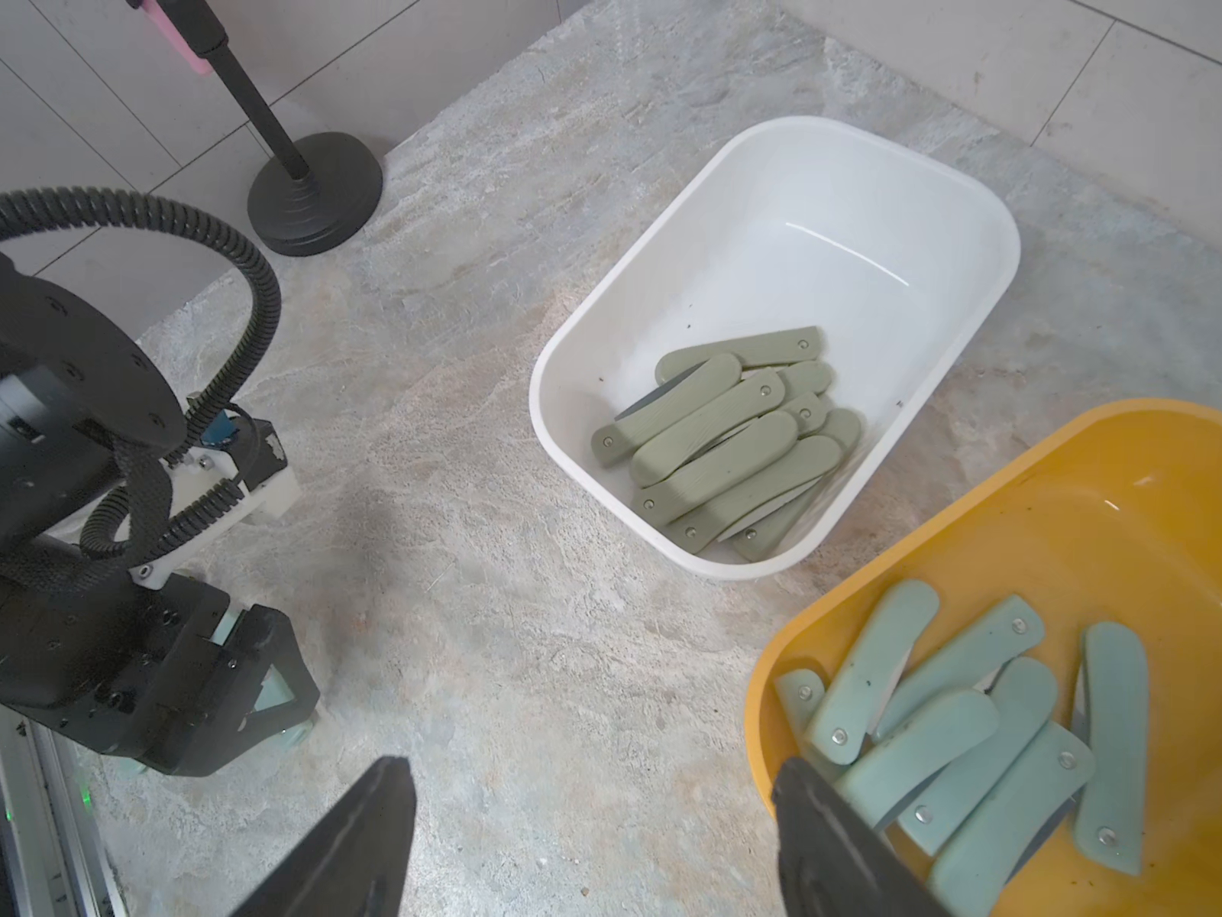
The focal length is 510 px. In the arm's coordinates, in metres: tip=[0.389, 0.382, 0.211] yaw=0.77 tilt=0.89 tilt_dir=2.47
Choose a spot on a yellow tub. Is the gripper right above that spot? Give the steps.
Yellow tub: at (1161, 523)
Spot straight below the gripper: (644, 744)
Offset right in the image ≈ 0.255 m
Offset up in the image ≈ 0.096 m
Image right, in the arm's axes = (cos(yaw), sin(yaw)) = (cos(0.77), sin(0.77)) = (0.718, 0.696)
Image up, in the arm's axes = (-sin(yaw), cos(yaw)) = (-0.696, 0.718)
Move = offset right × image right + offset up × image up = 0.255 × (0.718, 0.696) + 0.096 × (-0.696, 0.718) = (0.116, 0.246) m
New position = tip + move = (0.389, 0.382) + (0.116, 0.246) = (0.505, 0.628) m
Length of the move = √(0.116² + 0.246²) = 0.272 m
Lined up (within 0.02 m)? 0.272 ≥ 0.02, so no
